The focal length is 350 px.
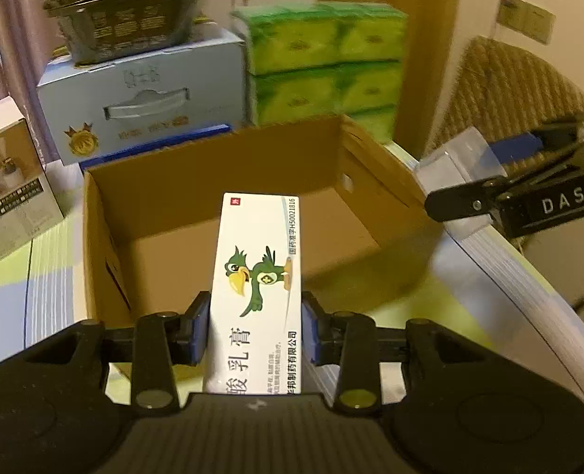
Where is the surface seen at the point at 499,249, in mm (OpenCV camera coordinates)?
(314, 23, 461)

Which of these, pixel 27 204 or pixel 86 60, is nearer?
pixel 86 60

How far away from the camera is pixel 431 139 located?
100.4 cm

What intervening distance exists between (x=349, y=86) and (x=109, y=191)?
369 millimetres

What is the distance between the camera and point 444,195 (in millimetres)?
163

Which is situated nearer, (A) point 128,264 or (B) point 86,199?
(B) point 86,199

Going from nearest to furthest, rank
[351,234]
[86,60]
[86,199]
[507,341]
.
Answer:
[86,199]
[86,60]
[507,341]
[351,234]

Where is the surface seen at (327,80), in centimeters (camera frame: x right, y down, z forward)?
(5.5, -22.4, 46.7)

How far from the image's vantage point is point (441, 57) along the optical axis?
0.85 meters

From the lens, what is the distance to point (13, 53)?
0.82 metres

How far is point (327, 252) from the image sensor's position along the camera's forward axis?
1.440 feet

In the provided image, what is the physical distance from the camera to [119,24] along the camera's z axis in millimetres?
303

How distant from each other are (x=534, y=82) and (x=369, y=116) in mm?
503

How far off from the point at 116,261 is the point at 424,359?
1.148ft

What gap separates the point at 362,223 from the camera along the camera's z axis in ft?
1.57

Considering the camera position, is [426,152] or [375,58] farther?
[426,152]

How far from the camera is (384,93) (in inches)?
20.65

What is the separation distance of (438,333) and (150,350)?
0.249 ft

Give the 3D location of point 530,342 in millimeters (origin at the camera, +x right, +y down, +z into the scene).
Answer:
(307, 138, 354)

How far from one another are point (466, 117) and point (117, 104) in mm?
860

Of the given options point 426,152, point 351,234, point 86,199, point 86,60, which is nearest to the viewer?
point 86,199

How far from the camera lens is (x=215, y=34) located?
1.318 feet

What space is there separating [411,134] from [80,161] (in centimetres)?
93.4
